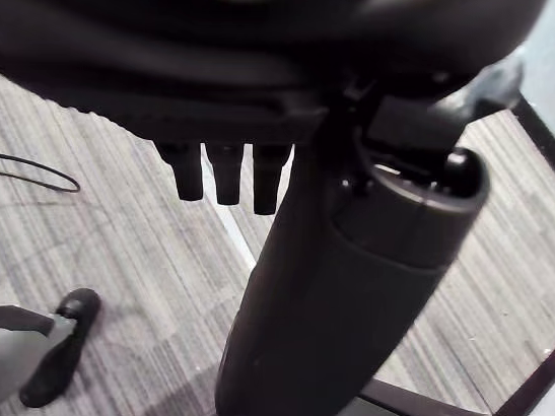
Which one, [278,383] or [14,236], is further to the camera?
[14,236]

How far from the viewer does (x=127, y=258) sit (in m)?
0.606

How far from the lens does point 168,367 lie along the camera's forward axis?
559mm

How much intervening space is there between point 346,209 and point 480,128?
1084mm

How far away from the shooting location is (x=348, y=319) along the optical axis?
73 millimetres

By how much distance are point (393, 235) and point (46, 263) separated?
2.294 ft

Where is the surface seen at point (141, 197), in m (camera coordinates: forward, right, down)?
(0.647, -0.288, -0.023)

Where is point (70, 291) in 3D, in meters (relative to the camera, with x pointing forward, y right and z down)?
(0.565, -0.394, 0.159)

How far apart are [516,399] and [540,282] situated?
0.312 m

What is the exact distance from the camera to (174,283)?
61.0 cm

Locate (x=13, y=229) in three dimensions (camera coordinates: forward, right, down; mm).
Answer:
(577, -510, 42)

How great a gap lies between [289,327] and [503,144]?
1121mm

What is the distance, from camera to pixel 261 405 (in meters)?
0.110

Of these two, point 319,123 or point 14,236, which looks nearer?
point 319,123

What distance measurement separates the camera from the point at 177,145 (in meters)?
0.120

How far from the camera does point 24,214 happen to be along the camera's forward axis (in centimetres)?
59.0

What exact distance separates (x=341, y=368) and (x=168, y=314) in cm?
58.3

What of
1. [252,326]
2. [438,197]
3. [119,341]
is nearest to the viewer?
[438,197]

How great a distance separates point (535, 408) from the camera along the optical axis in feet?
2.390

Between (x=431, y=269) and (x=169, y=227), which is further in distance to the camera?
(x=169, y=227)

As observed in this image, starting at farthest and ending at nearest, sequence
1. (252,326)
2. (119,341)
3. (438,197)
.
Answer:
(119,341)
(252,326)
(438,197)

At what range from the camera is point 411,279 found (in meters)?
0.061

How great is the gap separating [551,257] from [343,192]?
1.114 meters
